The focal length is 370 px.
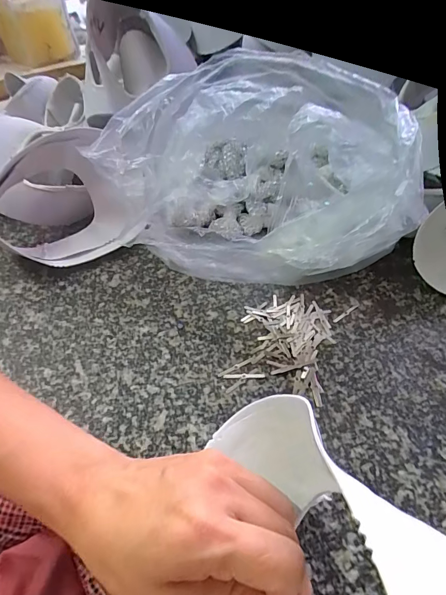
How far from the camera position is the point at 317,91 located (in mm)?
344

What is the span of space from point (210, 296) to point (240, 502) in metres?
0.186

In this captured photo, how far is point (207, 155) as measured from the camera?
38.8 cm

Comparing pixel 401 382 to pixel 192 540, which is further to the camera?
pixel 401 382

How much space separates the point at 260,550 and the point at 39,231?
0.365 m

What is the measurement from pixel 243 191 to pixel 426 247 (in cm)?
16.9

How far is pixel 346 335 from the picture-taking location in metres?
0.288

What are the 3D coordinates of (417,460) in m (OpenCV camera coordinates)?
(0.118, 0.099, 0.223)

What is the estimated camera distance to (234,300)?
1.037ft

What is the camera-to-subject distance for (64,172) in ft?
1.138

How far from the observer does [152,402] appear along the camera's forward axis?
0.253 m

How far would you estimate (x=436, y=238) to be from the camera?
0.309 m

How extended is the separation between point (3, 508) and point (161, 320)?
208mm

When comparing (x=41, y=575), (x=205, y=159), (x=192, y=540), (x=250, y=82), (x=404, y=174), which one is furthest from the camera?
(x=205, y=159)

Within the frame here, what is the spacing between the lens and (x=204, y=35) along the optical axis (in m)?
0.434

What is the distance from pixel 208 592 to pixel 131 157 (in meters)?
0.298

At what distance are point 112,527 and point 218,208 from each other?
0.954 feet

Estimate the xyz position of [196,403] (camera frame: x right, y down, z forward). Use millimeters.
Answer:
(-18, 73, 253)

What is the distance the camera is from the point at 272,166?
0.370 metres

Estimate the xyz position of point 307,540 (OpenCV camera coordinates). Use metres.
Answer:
(0.045, 0.130, 0.196)

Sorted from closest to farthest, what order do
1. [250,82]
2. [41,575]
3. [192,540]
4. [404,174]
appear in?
[192,540], [404,174], [41,575], [250,82]

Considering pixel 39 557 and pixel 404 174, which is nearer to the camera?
pixel 404 174
